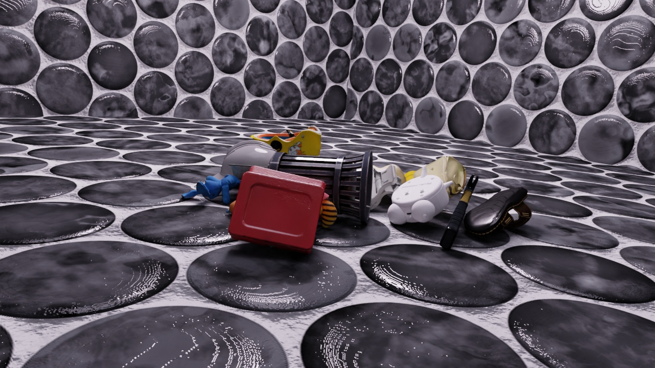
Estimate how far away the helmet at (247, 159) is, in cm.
136.2
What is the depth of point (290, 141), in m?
1.526
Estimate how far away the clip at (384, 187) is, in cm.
119.5
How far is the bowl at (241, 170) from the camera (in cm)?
121.2
